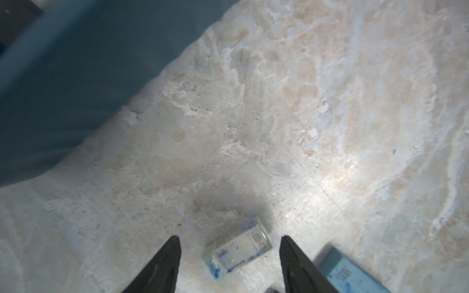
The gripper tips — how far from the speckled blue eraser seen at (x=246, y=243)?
10 millimetres
